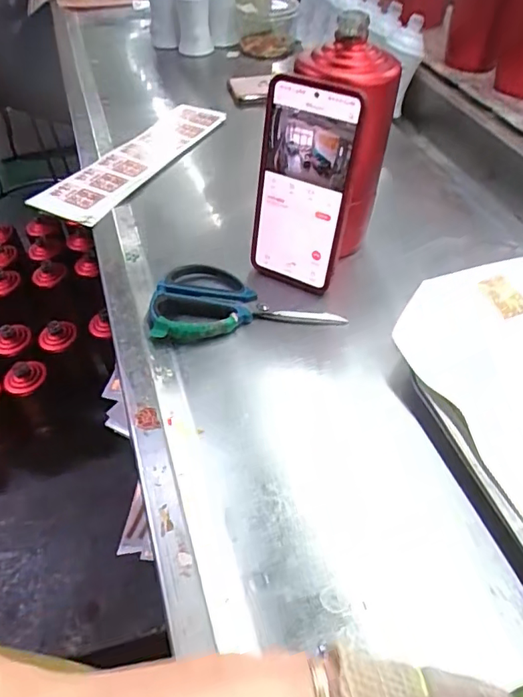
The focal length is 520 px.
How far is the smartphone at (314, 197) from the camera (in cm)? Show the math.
Opposite edges: (320, 82), (285, 282)
True size across the line of sight ≈ 17.3 cm
Apparent size = sqrt((320 - 285)^2 + (282 - 82)^2) = 203 px
Depth = focal length * true size / apparent size = 520 * 17.3 / 203 = 44.3 cm
